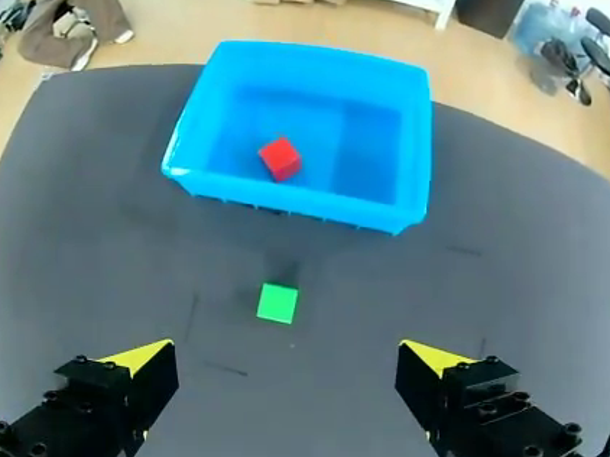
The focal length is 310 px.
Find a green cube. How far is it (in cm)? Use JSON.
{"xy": [276, 302], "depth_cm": 25.8}
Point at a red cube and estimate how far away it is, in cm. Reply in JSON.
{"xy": [279, 156], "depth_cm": 28.3}
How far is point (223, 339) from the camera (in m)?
0.28
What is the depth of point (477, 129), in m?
0.32
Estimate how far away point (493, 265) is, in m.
0.28
